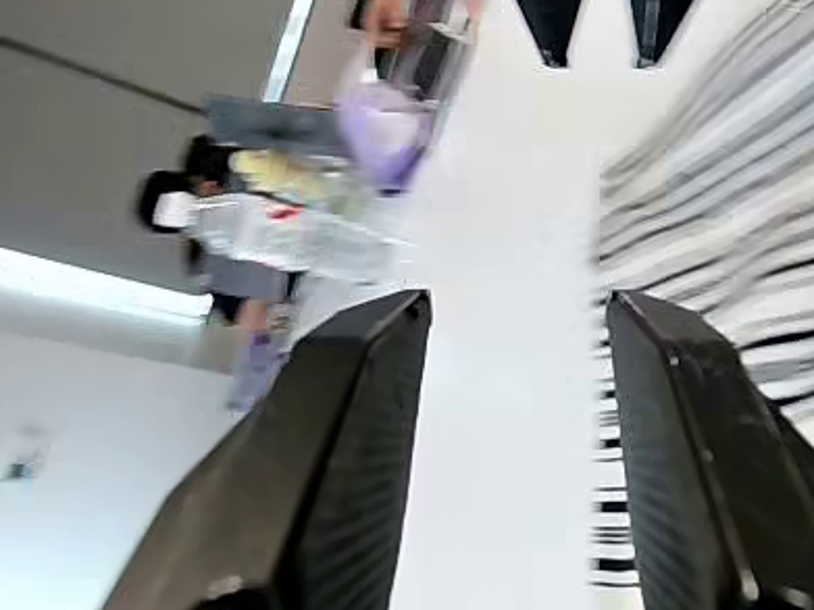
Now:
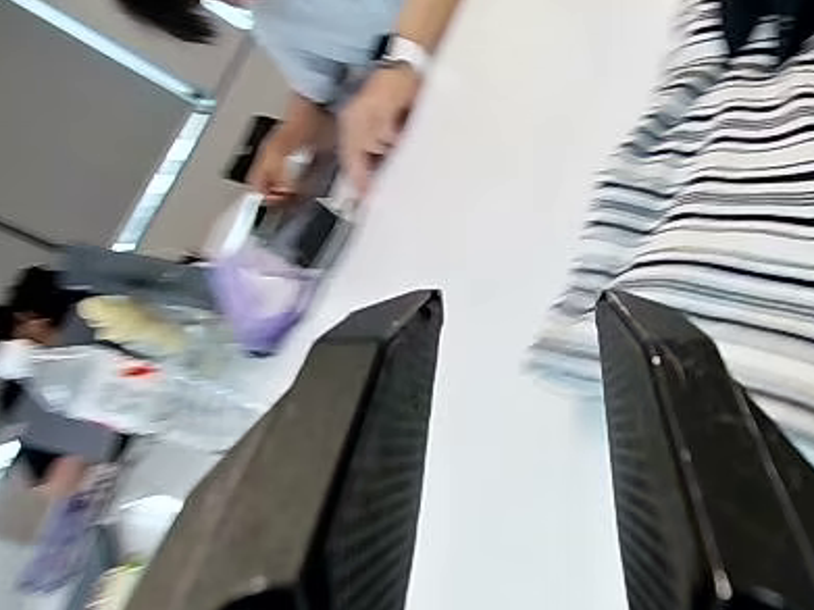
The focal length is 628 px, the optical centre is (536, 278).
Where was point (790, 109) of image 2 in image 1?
moved
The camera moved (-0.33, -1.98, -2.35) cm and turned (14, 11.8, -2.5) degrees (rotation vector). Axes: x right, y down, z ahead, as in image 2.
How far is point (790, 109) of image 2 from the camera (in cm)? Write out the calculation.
Match in image 1: it moved, so can't triangulate
Depth by eye ≈ 23.4 cm
